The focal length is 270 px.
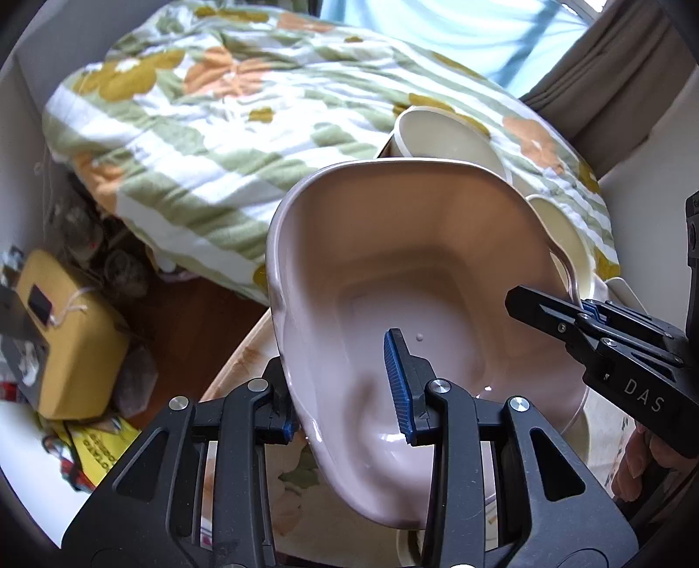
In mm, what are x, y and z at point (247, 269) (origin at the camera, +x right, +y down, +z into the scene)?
(-168, 4, 420)

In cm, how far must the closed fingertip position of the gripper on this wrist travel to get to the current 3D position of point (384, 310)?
2.7

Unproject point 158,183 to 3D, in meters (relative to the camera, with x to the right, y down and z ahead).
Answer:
(-0.337, -0.147, 0.369)

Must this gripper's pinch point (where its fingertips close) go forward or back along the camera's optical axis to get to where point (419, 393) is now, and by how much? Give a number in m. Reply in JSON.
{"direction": "back", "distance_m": 0.056}

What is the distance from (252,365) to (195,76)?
71.1 centimetres

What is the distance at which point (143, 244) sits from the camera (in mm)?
708

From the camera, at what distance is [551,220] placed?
0.657 feet

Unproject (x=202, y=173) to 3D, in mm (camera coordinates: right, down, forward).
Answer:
(-255, -163, 395)

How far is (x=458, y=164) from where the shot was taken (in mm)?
122

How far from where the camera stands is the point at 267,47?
1.811 feet

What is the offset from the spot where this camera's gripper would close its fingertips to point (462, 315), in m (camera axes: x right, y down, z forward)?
(0.069, -0.005, 0.023)

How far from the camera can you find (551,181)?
630 mm

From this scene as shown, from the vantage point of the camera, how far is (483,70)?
0.913m

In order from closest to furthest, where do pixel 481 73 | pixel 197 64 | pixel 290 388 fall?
1. pixel 290 388
2. pixel 197 64
3. pixel 481 73

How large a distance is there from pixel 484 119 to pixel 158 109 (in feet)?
2.857

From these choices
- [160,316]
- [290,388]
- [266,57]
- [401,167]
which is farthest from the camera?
[160,316]

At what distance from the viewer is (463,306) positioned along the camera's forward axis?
15.5 cm

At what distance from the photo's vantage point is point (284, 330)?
0.253ft

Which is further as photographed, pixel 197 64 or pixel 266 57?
pixel 266 57

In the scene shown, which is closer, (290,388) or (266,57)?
(290,388)

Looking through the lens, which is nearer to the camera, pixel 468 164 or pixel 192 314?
pixel 468 164

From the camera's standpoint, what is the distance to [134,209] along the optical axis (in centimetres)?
38.0

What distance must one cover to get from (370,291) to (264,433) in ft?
0.322

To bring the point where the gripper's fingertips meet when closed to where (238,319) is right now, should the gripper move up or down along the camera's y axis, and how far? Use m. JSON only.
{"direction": "down", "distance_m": 0.137}

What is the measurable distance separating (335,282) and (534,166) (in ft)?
2.614

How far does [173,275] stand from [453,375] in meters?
0.912

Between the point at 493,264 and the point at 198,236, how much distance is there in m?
0.434
